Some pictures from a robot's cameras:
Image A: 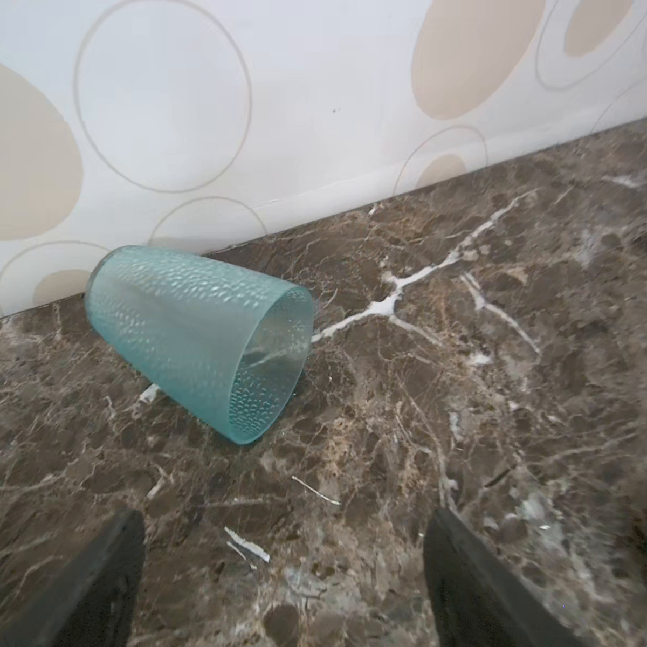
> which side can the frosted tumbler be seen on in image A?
left
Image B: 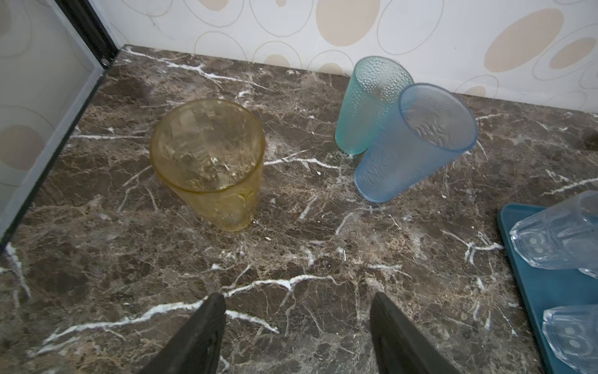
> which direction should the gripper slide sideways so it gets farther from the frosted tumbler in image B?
left
